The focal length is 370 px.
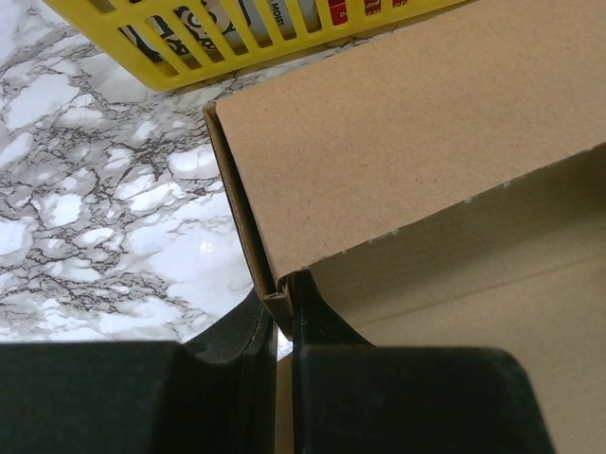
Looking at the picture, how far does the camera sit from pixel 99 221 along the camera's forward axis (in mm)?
220

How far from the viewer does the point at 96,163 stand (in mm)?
235

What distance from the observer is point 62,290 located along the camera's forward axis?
0.210 m

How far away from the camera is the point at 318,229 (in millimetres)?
90

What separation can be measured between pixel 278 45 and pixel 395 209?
0.159 m

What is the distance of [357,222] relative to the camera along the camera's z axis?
89 millimetres

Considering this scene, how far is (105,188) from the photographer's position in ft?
0.744

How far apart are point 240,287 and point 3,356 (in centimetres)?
15.7

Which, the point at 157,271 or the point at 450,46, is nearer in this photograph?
the point at 450,46

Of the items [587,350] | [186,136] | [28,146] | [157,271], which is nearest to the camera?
[587,350]

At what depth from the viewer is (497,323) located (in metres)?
0.155

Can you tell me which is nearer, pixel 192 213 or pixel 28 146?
pixel 192 213

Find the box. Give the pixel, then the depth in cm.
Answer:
[418,142], 9.5 cm

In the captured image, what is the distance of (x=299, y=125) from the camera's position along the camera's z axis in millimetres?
99

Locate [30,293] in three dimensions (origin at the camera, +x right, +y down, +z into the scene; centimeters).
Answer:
(-16.1, 3.6, 21.4)

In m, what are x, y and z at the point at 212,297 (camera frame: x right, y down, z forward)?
(-0.048, 0.034, 0.190)

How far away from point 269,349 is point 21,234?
0.228 metres

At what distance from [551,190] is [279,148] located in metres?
0.138
